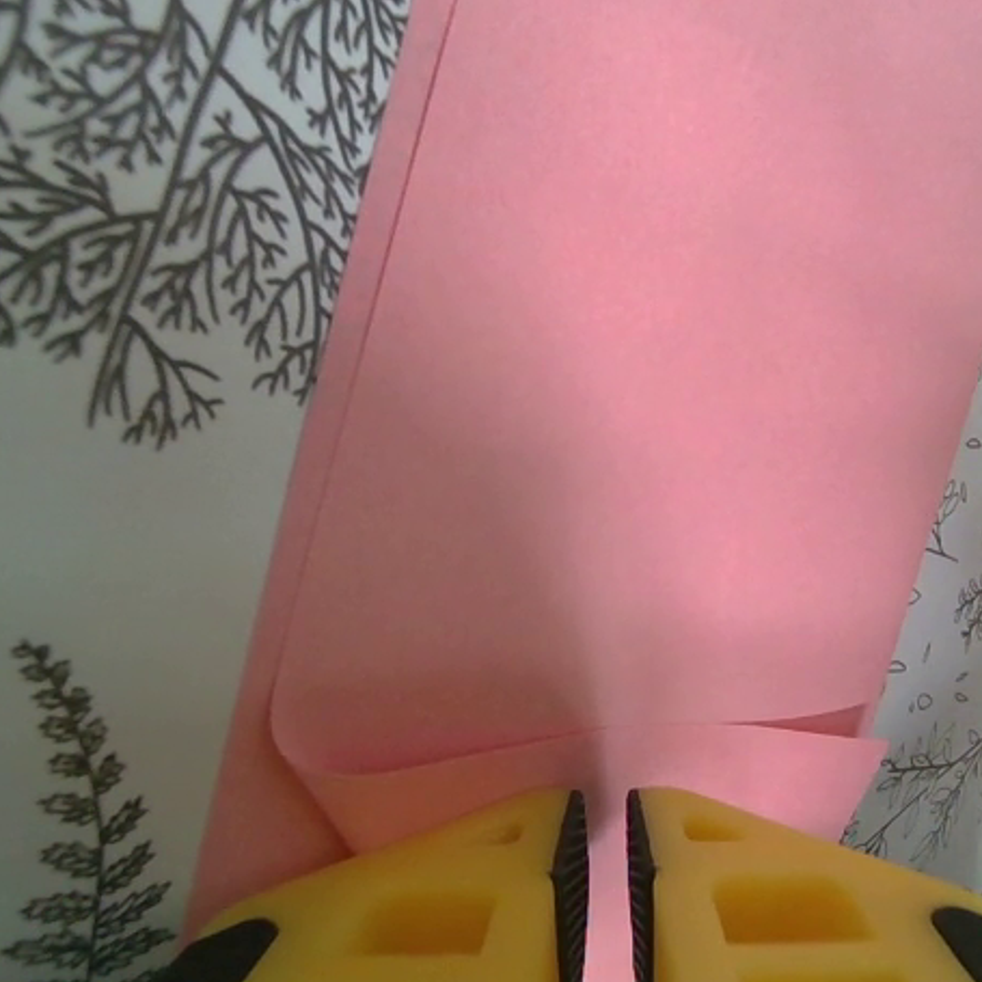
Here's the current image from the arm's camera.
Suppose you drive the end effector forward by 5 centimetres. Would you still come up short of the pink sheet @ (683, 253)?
Nope
